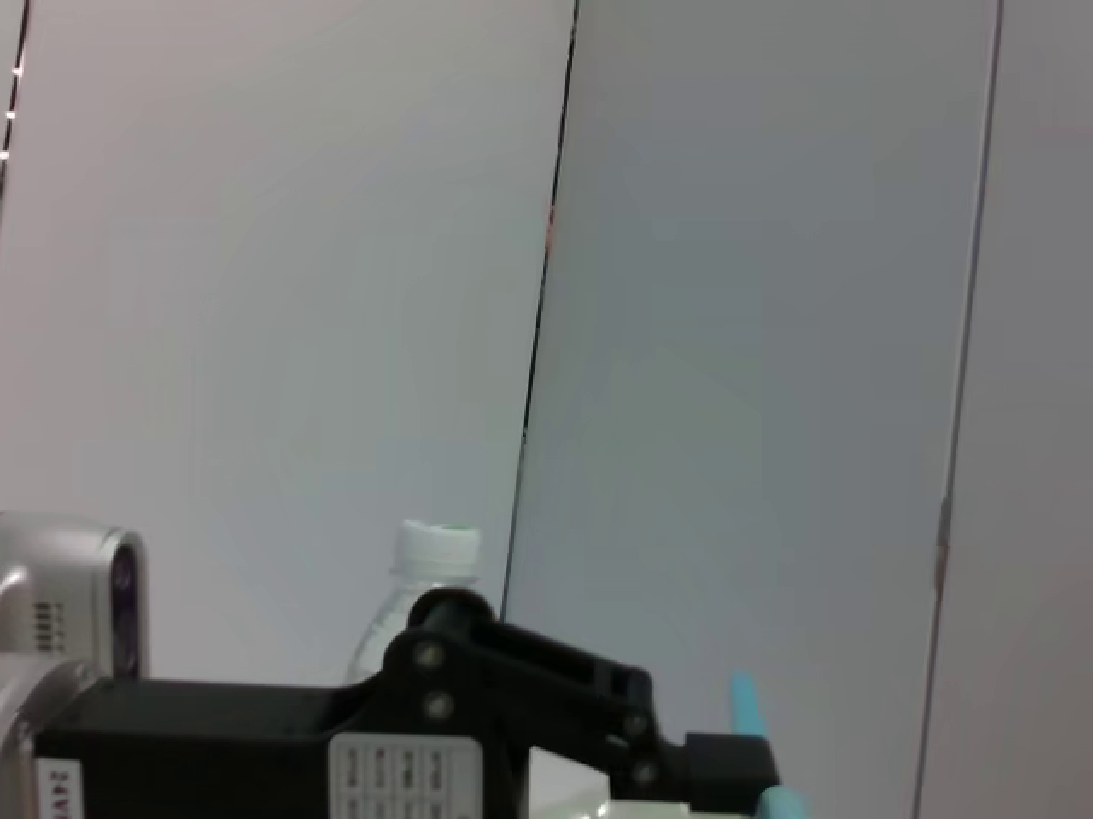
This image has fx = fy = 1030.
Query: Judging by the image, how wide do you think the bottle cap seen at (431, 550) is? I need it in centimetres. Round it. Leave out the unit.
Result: 2
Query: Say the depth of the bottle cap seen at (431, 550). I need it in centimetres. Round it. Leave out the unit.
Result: 38
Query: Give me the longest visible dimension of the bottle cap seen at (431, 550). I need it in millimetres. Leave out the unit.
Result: 29
